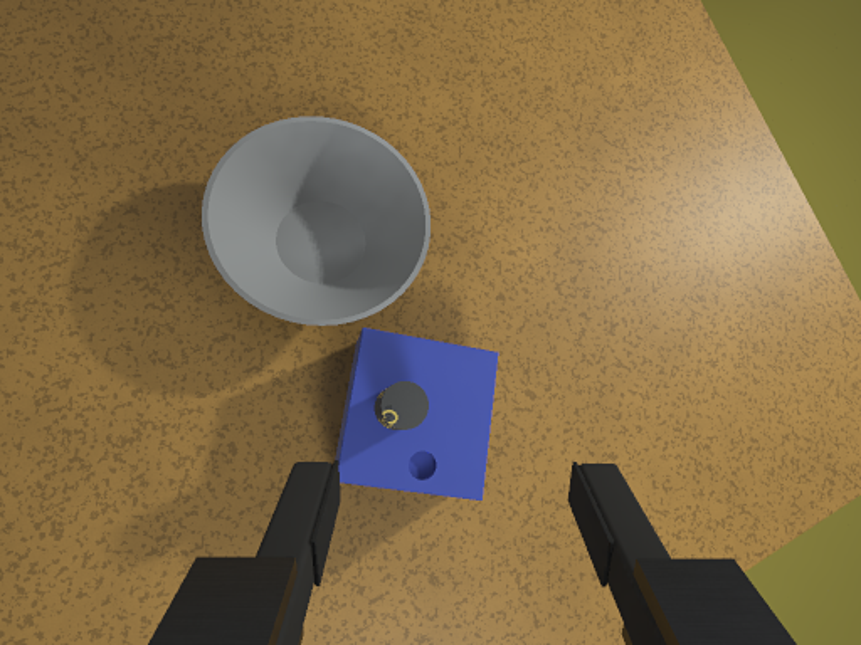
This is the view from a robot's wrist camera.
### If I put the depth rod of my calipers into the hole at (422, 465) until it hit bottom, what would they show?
Around 0.5 cm

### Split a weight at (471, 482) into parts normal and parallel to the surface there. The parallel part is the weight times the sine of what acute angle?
Around 0 degrees

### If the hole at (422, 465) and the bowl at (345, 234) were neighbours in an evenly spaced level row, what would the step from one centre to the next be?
Around 12.8 cm

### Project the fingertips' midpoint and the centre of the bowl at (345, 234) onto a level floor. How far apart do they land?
Around 12.8 cm

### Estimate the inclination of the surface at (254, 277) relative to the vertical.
Around 40 degrees

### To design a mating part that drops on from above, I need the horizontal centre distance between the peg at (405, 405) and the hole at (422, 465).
Around 2.9 cm

